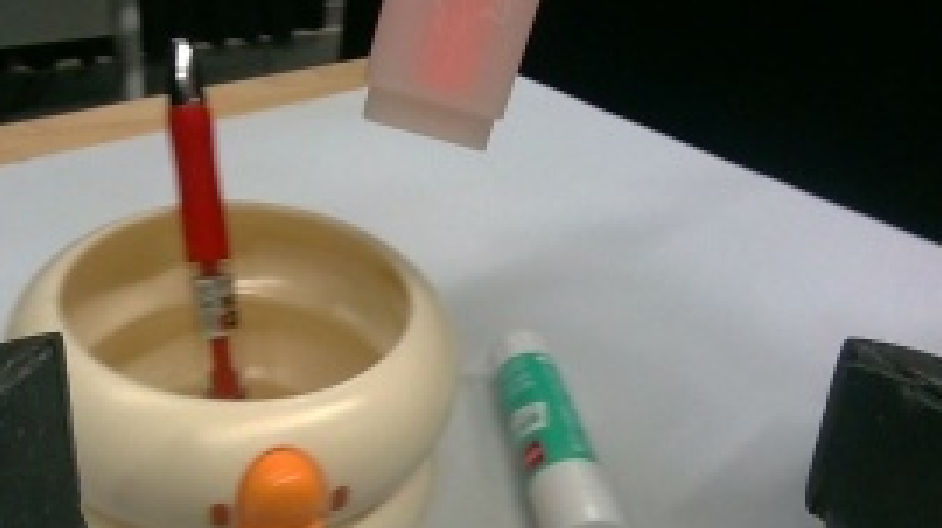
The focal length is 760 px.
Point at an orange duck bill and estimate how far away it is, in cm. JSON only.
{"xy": [274, 498], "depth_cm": 13.9}
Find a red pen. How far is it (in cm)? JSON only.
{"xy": [197, 211], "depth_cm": 19.0}
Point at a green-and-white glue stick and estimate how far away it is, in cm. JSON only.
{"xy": [558, 449], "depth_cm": 25.1}
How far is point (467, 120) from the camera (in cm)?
14.7
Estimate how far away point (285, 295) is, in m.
0.217
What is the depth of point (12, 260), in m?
0.343
